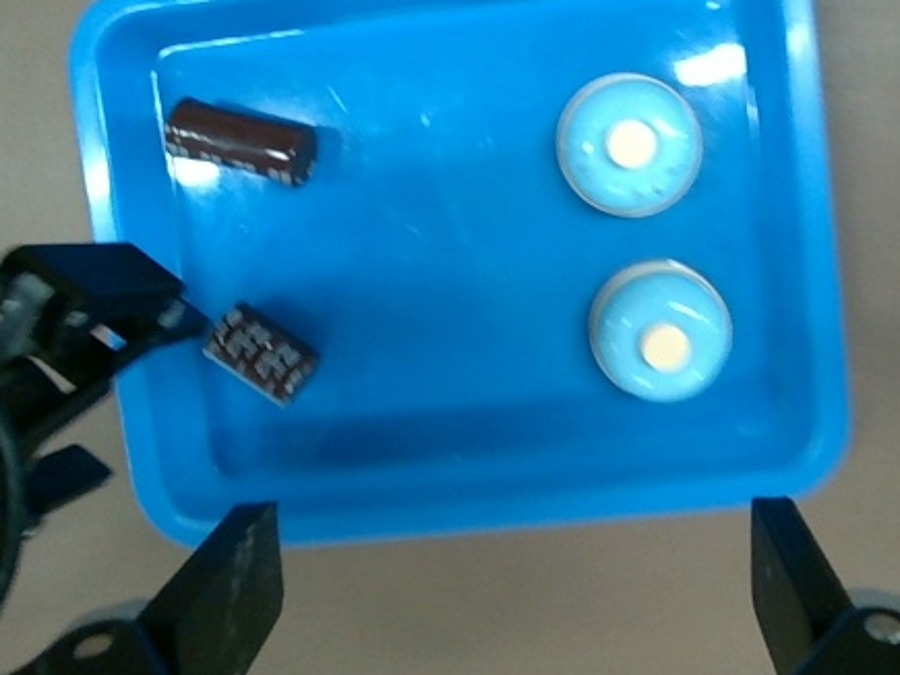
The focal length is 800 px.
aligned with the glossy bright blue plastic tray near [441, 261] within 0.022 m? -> no
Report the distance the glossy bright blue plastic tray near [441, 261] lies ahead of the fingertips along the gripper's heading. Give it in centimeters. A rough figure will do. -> 23 cm forward.
